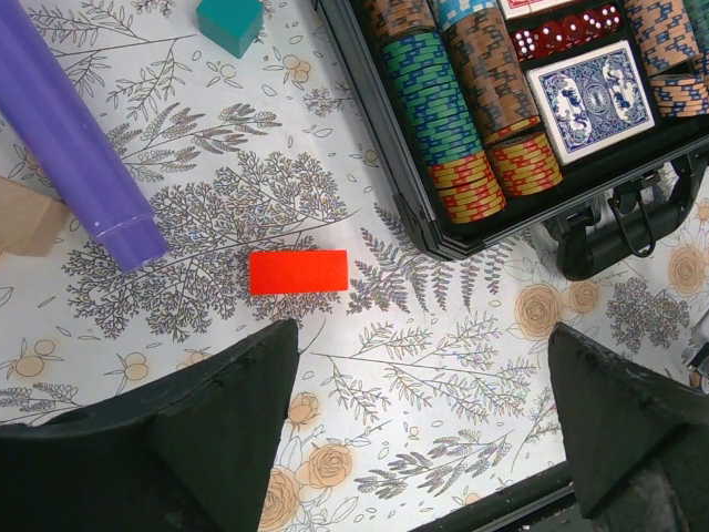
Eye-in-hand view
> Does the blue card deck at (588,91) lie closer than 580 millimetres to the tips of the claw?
Yes.
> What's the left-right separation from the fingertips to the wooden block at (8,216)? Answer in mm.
186 millimetres left.
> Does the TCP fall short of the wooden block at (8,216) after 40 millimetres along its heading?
Yes.
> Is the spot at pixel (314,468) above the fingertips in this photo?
No.
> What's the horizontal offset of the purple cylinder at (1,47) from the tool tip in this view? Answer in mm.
188 millimetres left.
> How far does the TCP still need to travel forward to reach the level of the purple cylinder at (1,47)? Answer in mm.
Roughly 131 millimetres.
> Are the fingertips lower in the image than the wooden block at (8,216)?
Yes.
